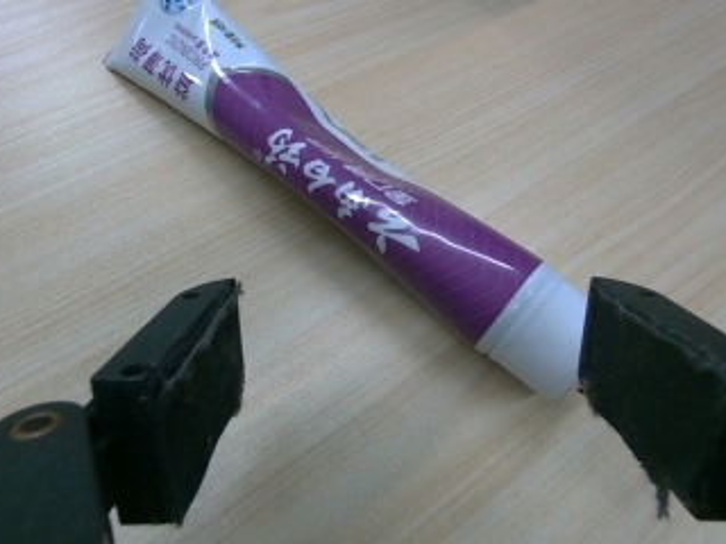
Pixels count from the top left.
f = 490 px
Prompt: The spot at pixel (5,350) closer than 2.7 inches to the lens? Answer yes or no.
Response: No

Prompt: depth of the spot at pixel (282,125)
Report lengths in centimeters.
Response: 14.3 centimeters.

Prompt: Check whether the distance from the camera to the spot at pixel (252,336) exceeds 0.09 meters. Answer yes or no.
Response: Yes

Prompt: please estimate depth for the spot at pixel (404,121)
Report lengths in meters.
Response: That's 0.185 meters.

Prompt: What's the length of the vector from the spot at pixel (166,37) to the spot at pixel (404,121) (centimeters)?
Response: 8.7 centimeters

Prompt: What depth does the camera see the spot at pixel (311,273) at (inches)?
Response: 5.9 inches from the camera.

